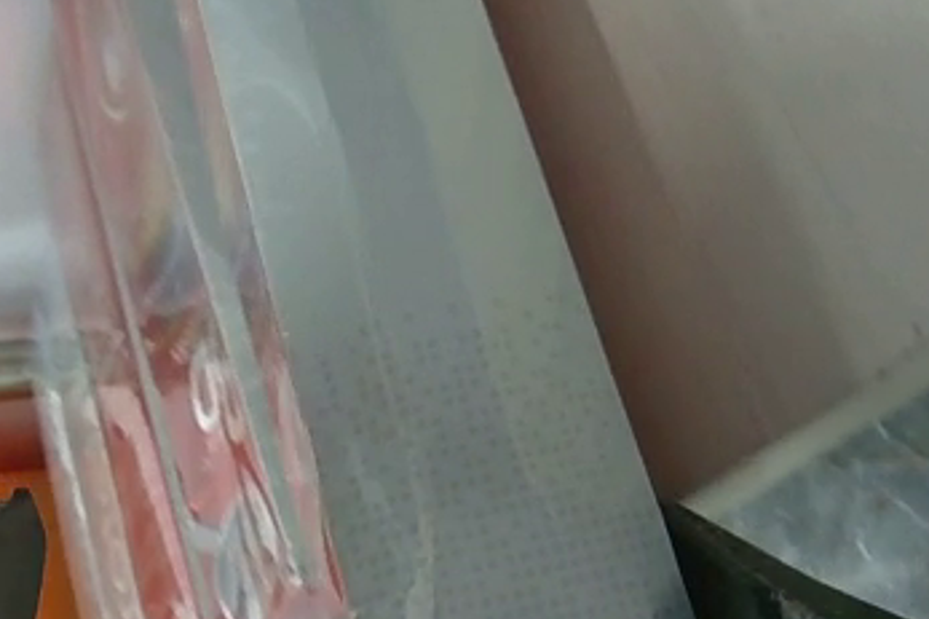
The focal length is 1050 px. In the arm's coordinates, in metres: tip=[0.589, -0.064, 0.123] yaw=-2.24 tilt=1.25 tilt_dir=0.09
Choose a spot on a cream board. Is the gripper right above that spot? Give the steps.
Cream board: at (850, 1)
Going straight down, the gripper lands at: (849, 456)
Offset right in the image ≈ 0.051 m
Offset up in the image ≈ 0.065 m
Image right, in the arm's axes = (cos(yaw), sin(yaw)) = (cos(-2.24), sin(-2.24)) = (-0.620, -0.784)
Image up, in the arm's axes = (-sin(yaw), cos(yaw)) = (0.784, -0.620)
Move = offset right × image right + offset up × image up = 0.051 × (-0.620, -0.784) + 0.065 × (0.784, -0.620) = (0.019, -0.080) m
Goal = tip + move = (0.589, -0.064) + (0.019, -0.080) = (0.608, -0.144) m
Length of the move = √(0.019² + (-0.080)²) = 0.082 m
Lined up (within 0.02 m)? 0.082 ≥ 0.02, so no
